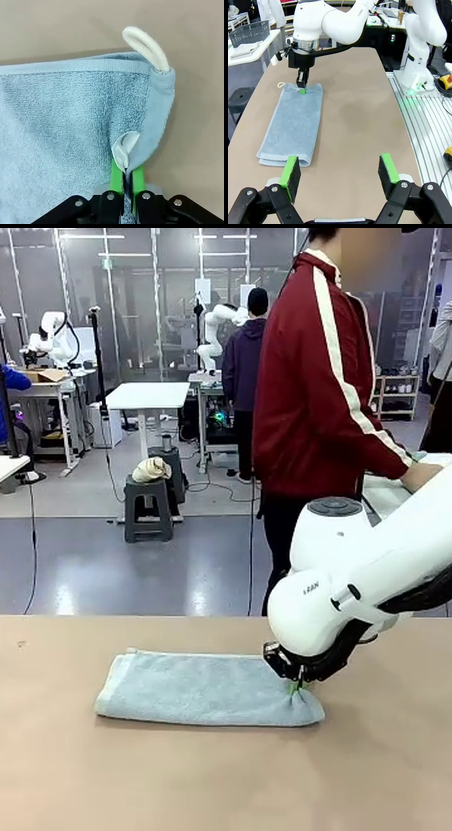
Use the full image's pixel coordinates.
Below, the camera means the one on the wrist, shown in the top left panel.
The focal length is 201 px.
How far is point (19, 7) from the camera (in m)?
0.134
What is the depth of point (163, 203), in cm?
9.7
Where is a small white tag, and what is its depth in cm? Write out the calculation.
Pixel: (126, 144)
Edges: (116, 165), (129, 131)
Apparent size = √((129 - 116)² + (165 - 131)²) = 36 px
Actual size ≈ 2.4 cm
Depth = focal length × actual size / apparent size = 201 × 2.4 / 36 = 13.4 cm
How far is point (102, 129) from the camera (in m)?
0.136
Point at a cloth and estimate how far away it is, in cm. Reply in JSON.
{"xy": [39, 133], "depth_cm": 14.3}
